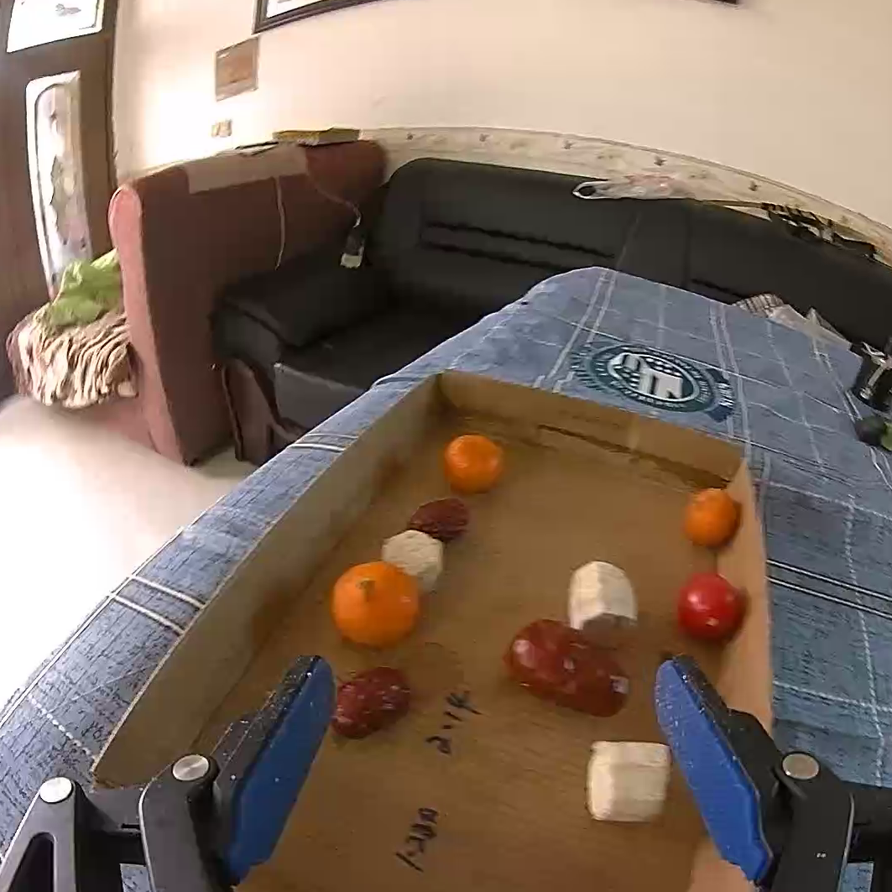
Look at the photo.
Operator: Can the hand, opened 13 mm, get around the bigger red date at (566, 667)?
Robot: no
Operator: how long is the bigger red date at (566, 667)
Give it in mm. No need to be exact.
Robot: 47
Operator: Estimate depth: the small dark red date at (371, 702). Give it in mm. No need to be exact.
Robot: 173
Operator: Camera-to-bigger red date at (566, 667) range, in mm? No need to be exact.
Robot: 181
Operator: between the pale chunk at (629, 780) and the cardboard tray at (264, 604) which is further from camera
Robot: cardboard tray
